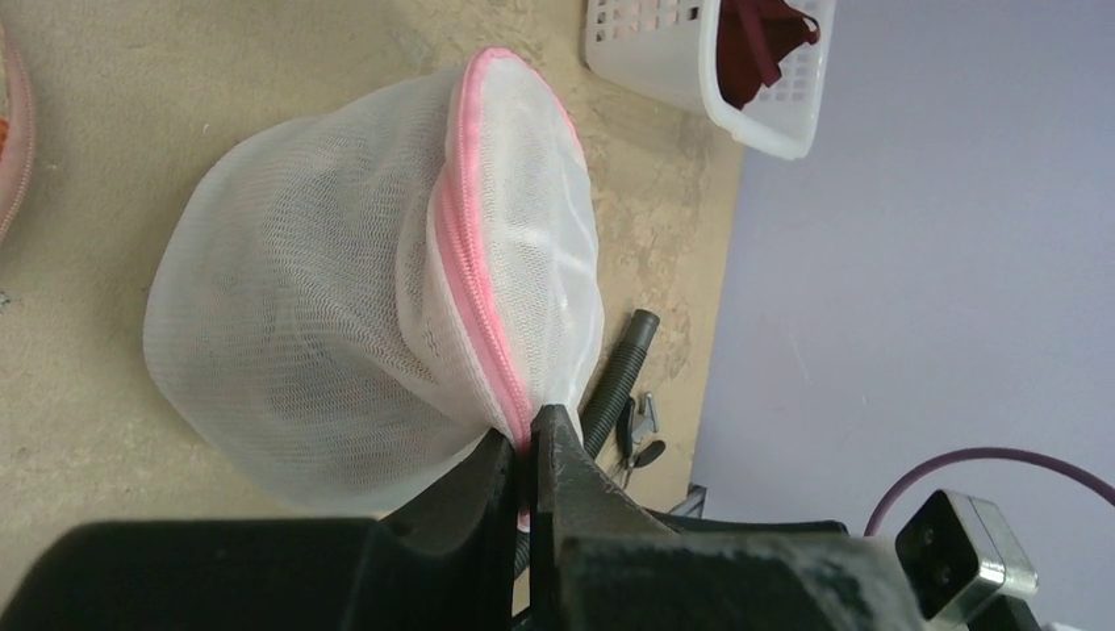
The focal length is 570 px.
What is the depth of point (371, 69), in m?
0.25
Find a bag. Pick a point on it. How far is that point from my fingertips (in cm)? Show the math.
Where the fingertips would meet: pixel (536, 416), depth ~ 14.8 cm
Bag: pixel (374, 325), depth ~ 13.1 cm
Ahead = object depth - fingertip depth = 13.1 - 14.8 = -1.7 cm
Right of the fingertips ~ -3.7 cm
Down from the fingertips ~ -2.4 cm
Distance = sqrt(ahead**2 + right**2 + down**2) = sqrt((-1.7)**2 + (-3.7)**2 + (-2.4)**2) = 4.7 cm
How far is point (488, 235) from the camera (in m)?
0.12
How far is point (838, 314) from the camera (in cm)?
63.4
